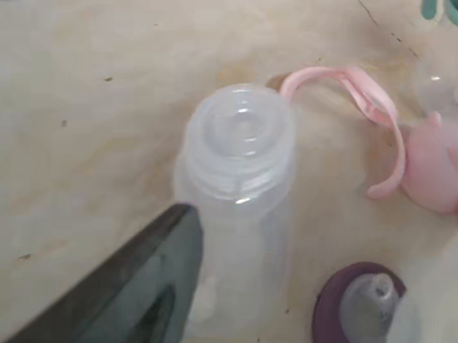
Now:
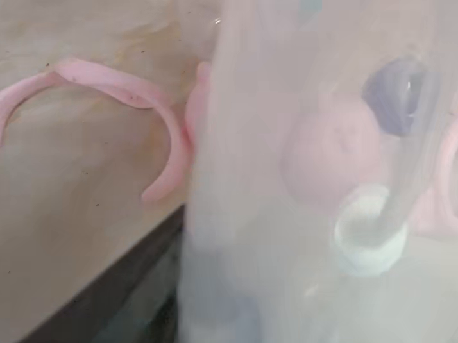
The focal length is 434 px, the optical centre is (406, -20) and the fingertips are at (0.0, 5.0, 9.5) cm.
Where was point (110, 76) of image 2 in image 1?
[380, 93]
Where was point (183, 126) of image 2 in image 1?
[406, 152]
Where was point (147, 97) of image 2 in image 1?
[393, 119]
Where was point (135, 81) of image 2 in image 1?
[390, 104]
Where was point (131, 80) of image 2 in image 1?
[389, 102]
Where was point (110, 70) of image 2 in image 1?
[379, 88]
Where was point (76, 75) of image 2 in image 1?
[360, 82]
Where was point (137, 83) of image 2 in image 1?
[391, 105]
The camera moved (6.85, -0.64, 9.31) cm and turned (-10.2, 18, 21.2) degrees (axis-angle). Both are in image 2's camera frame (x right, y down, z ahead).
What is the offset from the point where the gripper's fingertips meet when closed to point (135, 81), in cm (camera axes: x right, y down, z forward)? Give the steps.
Match in image 1: (390, 104)
Lens distortion: small
With the camera's turn undone = (390, 104) rotated by (10.2, -18, -21.2) degrees = (287, 51)
Shift in x = 287 − 135 = 152 px
Pixels from centre = 287 − 406 = -119 px
Depth = (focal length × move right − pixels from centre × move ahead) ÷ shift = (434 × 6.85 − (-119) × 9.31) ÷ 152 = (2972.9 − (-1107.89)) ÷ 152 = 4080.79 ÷ 152 = 26.8 cm
Right of the camera ≈ -16.9 cm
Down from the camera ≈ 5.9 cm
From the fingertips = (right, down, depth) − fingertips = (-16.9, 5.9, 26.8) − (0.0, 5.0, 9.5) = (-16.9, 0.9, 17.3) cm
Between the fingers? no
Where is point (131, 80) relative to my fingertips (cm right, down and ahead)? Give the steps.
Match in image 1: (389, 102)
Lens distortion: small
With the camera's turn undone = (389, 102) rotated by (10.2, -18, -21.2) degrees = (285, 50)
Shift in x = 285 − 131 = 154 px
Pixels from centre = 285 − 406 = -121 px
Depth = (focal length × move right − pixels from centre × move ahead) ÷ shift = (434 × 6.85 − (-121) × 9.31) ÷ 154 = (2972.9 − (-1126.51)) ÷ 154 = 4099.41 ÷ 154 = 26.6 cm
Right of the camera ≈ -16.9 cm
Down from the camera ≈ 5.8 cm
From the fingertips = (right, down, depth) − fingertips = (-16.9, 5.8, 26.6) − (0.0, 5.0, 9.5) = (-16.9, 0.8, 17.1) cm
Between the fingers? no
